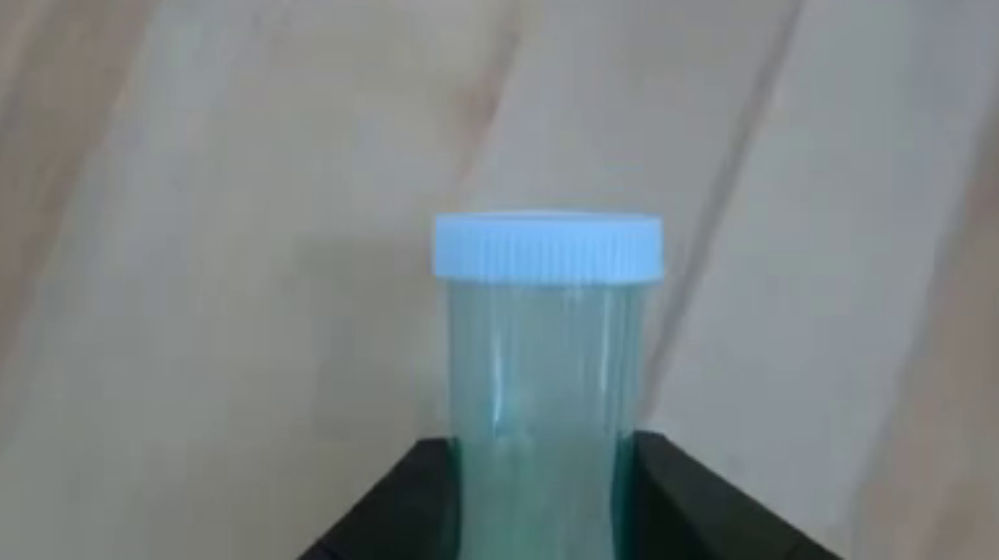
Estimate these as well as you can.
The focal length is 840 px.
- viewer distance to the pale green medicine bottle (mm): 97
